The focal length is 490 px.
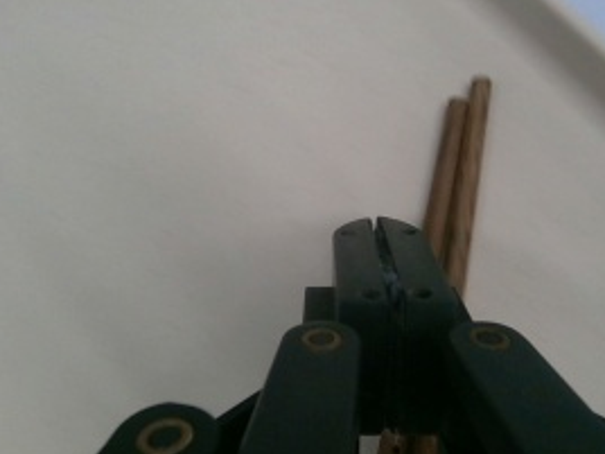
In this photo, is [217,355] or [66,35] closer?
[217,355]

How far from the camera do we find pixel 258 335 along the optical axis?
0.12m

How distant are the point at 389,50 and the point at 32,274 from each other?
0.354ft

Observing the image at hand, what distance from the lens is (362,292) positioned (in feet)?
0.26

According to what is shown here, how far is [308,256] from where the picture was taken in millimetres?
117

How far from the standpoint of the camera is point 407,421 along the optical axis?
3.06 inches

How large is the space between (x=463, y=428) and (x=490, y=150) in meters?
0.07

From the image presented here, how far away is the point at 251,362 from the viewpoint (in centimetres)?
11.6

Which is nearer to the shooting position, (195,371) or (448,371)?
(448,371)

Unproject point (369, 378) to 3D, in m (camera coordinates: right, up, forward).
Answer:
(0.011, -0.024, 0.078)

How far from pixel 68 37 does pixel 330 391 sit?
129 millimetres

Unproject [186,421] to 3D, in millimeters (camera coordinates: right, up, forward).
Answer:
(-14, -23, 59)

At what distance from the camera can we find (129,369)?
0.397 ft

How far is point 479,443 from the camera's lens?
6.7 centimetres

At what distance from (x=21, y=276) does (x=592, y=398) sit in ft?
0.46

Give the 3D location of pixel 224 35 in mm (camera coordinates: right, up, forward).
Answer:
(-20, 51, 132)

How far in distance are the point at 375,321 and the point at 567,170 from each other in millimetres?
65

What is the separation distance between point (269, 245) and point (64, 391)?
0.205 ft

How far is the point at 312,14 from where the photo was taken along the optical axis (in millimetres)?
127

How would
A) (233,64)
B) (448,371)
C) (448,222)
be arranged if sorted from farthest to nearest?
(233,64)
(448,222)
(448,371)

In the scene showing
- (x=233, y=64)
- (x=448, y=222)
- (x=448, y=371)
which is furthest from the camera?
(x=233, y=64)

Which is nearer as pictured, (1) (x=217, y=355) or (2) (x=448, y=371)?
(2) (x=448, y=371)

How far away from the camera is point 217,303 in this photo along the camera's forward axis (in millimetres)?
119
